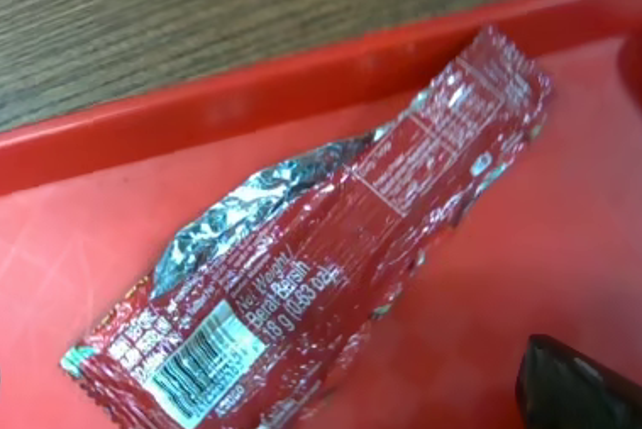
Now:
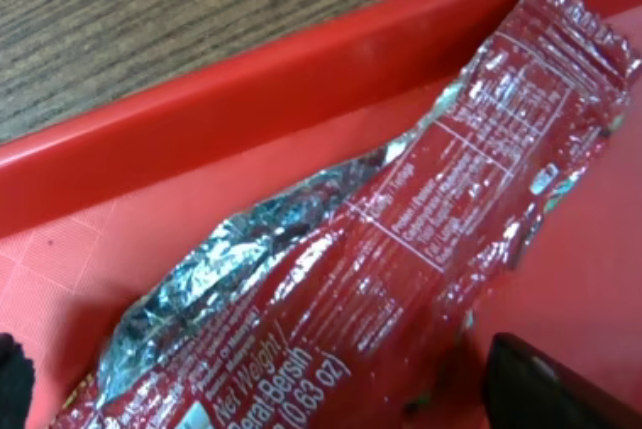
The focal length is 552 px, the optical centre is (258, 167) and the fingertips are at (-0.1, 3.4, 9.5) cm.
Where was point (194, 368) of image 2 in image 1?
[223, 275]
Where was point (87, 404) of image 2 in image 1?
[142, 297]
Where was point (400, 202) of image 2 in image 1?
[380, 167]
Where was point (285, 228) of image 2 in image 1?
[298, 181]
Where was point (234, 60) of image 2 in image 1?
[272, 61]
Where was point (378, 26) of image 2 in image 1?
[376, 48]
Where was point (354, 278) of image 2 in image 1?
[344, 217]
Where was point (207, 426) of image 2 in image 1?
[230, 314]
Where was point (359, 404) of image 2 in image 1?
[340, 302]
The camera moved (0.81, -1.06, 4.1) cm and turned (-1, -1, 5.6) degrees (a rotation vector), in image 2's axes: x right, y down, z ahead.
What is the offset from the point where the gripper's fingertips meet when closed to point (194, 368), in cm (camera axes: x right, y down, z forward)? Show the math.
In image 1: (223, 275)
Lens distortion: small
With the camera's turn undone = (223, 275) rotated by (1, 1, -5.6) degrees = (243, 267)
Shift in y = 267 - 368 = -101 px
Pixels from centre = 267 - 167 = 100 px
Depth = (focal length * move down - pixels from centre * move ahead) / shift = (552 * (-1.06) - 100 * 4.1) / (-101) = (-585.12 - 410) / (-101) = -995.12 / (-101) = 9.9 cm
Right of the camera = (x - centre x) * depth / focal length = (194 - 258) * 9.9 / 552 = -1.1 cm
Down from the camera = (y - centre y) * depth / focal length = (368 - 167) * 9.9 / 552 = 3.6 cm
Offset = (right, down, depth) - fingertips = (-1.1, 3.6, 9.9) - (-0.1, 3.4, 9.5) = (-1.0, 0.2, 0.4) cm
Between the fingers? yes
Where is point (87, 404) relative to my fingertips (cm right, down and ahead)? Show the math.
In image 1: (142, 297)
Lens distortion: small
With the camera's turn undone = (142, 297) rotated by (1, 1, -5.6) degrees = (165, 297)
Shift in y = 297 - 404 = -107 px
Pixels from centre = 297 - 167 = 130 px
Depth = (focal length * move down - pixels from centre * move ahead) / shift = (552 * (-1.06) - 130 * 4.1) / (-107) = (-585.12 - 533) / (-107) = -1118.12 / (-107) = 10.4 cm
Right of the camera = (x - centre x) * depth / focal length = (87 - 258) * 10.4 / 552 = -3.2 cm
Down from the camera = (y - centre y) * depth / focal length = (404 - 167) * 10.4 / 552 = 4.5 cm
Offset = (right, down, depth) - fingertips = (-3.2, 4.5, 10.4) - (-0.1, 3.4, 9.5) = (-3.1, 1.1, 0.9) cm
Between the fingers? maybe
